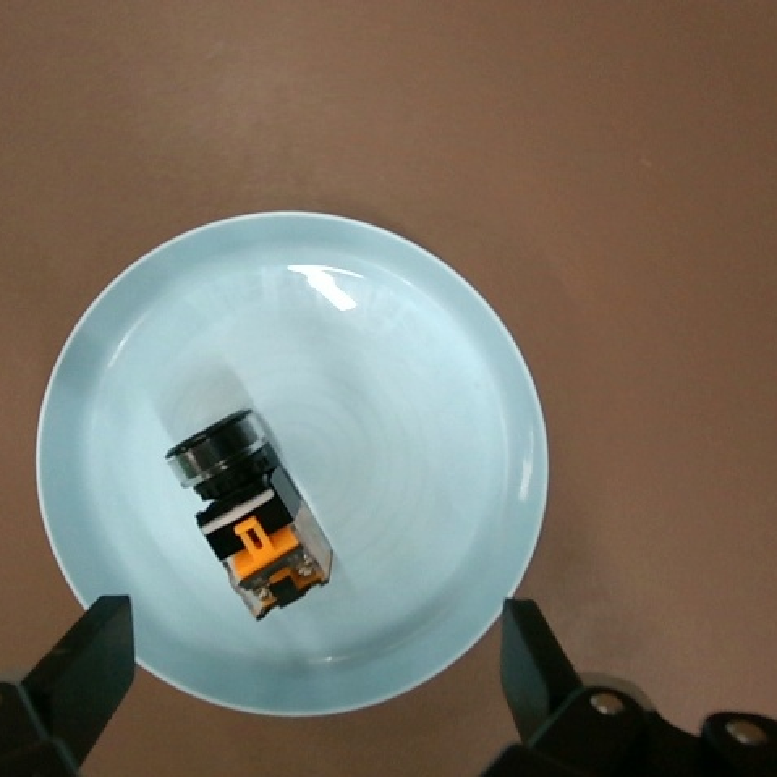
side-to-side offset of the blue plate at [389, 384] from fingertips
right by 2 cm
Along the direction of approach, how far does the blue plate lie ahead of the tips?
8 cm
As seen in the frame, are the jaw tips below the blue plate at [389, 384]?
yes
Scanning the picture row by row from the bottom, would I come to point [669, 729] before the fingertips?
yes
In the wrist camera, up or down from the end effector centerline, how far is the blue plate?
up by 6 cm
